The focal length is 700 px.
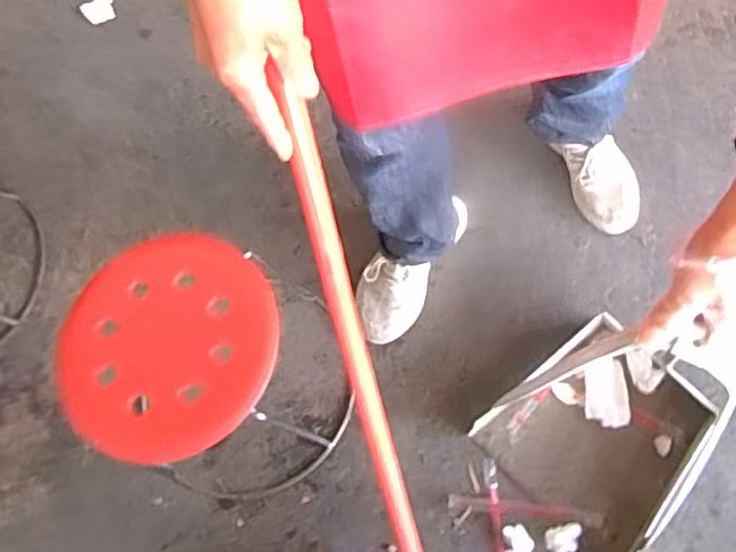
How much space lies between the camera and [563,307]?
106.4 cm

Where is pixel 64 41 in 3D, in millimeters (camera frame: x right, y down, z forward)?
(-570, -448, 1406)

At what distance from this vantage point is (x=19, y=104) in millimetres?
1375

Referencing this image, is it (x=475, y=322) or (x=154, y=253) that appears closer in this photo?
(x=154, y=253)

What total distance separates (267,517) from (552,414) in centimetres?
44.8

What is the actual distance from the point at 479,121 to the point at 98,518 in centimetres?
85.2

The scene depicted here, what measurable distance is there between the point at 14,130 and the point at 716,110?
1243mm

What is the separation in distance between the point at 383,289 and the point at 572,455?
0.37m

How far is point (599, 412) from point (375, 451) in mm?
425

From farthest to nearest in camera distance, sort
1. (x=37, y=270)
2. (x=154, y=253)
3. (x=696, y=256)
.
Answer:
(x=37, y=270) → (x=154, y=253) → (x=696, y=256)

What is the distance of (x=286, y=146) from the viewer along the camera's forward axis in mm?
542

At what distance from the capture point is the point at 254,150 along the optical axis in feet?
4.14

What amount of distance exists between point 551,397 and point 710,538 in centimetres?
28.3

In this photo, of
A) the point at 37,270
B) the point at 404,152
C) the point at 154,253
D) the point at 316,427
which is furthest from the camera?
the point at 37,270

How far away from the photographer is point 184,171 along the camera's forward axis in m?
1.29

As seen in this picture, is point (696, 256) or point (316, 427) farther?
point (316, 427)

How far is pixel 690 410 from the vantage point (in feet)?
3.13

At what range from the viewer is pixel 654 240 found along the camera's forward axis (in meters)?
1.07

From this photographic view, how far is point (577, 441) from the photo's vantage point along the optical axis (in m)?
1.01

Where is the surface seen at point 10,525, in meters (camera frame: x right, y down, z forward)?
(-0.527, 0.371, 1.150)

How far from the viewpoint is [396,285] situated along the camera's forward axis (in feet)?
3.52

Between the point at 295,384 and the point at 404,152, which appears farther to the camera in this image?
the point at 295,384

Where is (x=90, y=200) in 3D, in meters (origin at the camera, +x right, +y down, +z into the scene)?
(-0.479, -0.135, 1.300)
